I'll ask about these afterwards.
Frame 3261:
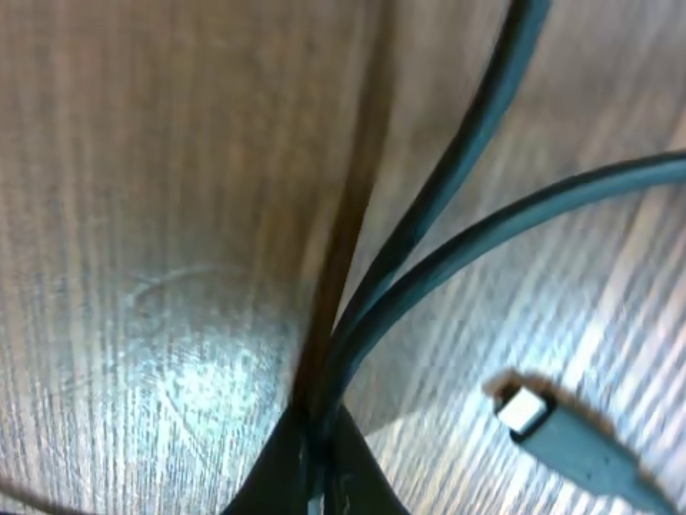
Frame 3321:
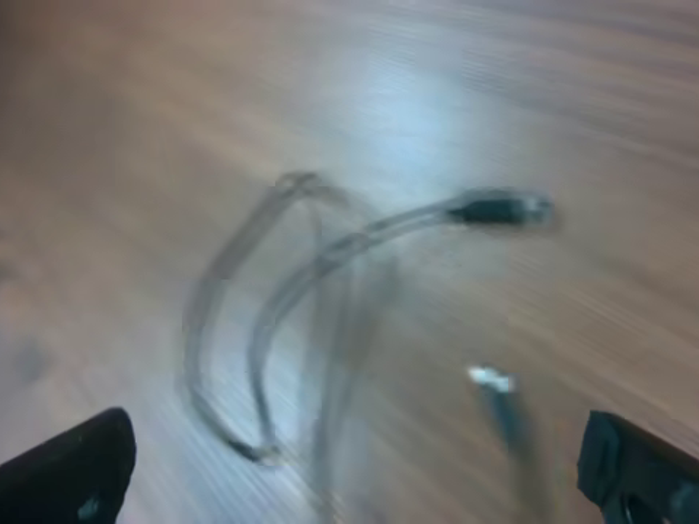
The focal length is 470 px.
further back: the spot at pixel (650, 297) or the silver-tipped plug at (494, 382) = The silver-tipped plug at (494, 382).
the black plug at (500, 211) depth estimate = 22.8 cm.
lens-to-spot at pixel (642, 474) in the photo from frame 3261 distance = 10.3 cm.
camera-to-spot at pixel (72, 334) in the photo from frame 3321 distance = 39.6 cm.
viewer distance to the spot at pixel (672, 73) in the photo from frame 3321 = 19.6 cm.
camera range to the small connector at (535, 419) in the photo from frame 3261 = 9.7 cm.
